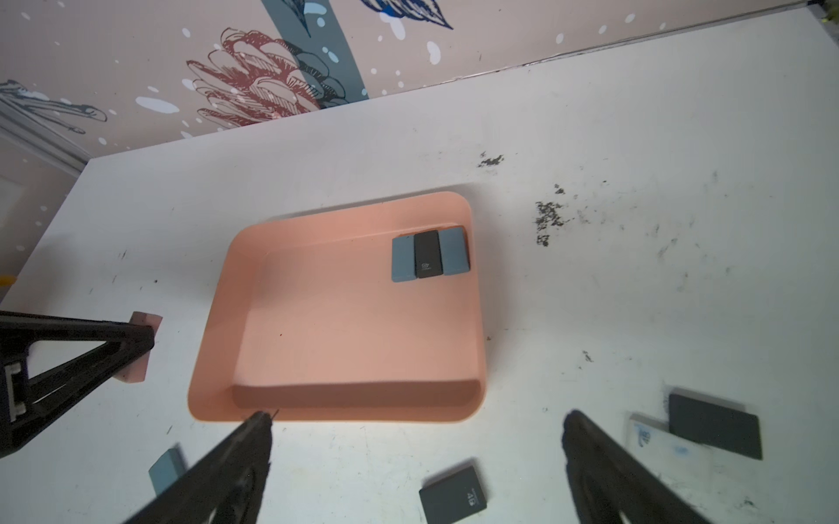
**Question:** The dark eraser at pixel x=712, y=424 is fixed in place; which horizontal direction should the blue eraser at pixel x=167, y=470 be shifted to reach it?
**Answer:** right

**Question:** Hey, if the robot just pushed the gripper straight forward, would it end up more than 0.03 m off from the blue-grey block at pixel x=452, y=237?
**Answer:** yes

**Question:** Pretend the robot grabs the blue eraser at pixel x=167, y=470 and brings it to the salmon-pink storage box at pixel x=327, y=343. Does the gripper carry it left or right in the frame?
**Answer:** right

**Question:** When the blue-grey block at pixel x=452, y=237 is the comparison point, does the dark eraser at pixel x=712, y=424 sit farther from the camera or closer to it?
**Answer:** closer

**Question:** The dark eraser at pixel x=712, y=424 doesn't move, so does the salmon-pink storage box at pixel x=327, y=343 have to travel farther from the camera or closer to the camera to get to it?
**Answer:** closer

